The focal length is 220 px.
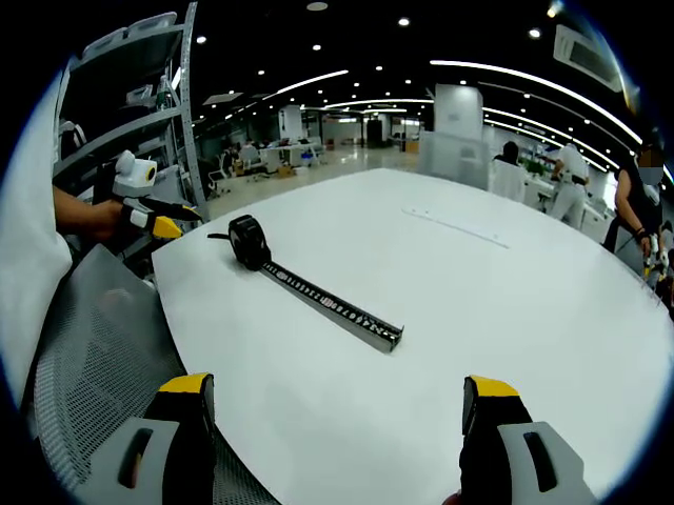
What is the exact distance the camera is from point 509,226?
0.450 metres

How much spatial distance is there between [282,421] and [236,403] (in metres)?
0.050

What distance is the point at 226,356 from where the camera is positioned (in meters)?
0.215

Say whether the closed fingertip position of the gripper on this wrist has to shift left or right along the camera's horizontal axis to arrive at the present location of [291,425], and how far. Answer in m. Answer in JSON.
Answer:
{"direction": "left", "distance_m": 0.046}

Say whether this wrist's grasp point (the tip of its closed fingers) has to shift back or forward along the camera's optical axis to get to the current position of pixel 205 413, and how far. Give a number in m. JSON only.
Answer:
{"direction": "back", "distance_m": 0.056}

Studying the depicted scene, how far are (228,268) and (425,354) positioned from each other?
352 mm

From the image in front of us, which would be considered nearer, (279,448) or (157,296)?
(279,448)

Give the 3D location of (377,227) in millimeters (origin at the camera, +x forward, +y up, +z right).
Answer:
(453, 83, 78)

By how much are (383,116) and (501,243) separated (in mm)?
6151

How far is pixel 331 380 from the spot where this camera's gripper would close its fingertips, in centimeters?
8.2

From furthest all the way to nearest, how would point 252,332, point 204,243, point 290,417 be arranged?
point 204,243 > point 252,332 > point 290,417

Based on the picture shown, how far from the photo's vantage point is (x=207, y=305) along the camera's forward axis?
0.967ft

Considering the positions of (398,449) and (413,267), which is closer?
(398,449)

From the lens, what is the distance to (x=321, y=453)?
13.4 centimetres

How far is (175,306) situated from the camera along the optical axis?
0.972 feet

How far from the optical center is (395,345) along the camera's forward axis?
220mm

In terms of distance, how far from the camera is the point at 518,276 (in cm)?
29.3

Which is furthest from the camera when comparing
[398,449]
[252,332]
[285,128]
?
[285,128]

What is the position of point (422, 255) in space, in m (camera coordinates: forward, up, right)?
(0.360, 0.021, 0.141)

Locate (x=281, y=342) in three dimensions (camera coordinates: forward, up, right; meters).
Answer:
(0.233, -0.083, -0.064)

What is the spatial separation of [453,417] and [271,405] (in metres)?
0.166

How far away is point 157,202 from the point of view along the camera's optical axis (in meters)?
0.288

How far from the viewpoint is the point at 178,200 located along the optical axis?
3.638ft

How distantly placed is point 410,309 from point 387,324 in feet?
0.136

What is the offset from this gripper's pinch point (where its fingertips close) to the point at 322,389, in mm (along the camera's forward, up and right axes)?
(59, -51, -20)

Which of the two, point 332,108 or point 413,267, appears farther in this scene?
point 332,108

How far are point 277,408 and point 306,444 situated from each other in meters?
0.044
